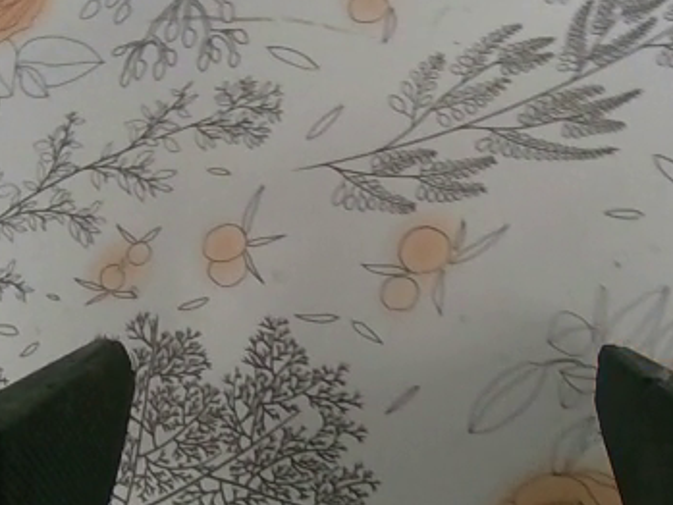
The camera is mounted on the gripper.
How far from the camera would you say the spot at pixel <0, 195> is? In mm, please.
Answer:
I'd say 200mm.
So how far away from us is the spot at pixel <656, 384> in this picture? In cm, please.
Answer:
That's 11.4cm.
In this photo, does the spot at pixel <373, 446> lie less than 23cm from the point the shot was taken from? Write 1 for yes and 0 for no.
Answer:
1
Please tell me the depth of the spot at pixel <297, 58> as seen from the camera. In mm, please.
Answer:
Roughly 183mm from the viewpoint.
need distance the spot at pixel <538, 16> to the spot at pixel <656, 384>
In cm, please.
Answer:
It's about 9.2cm.
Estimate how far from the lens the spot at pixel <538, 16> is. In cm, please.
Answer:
Around 16.9cm.
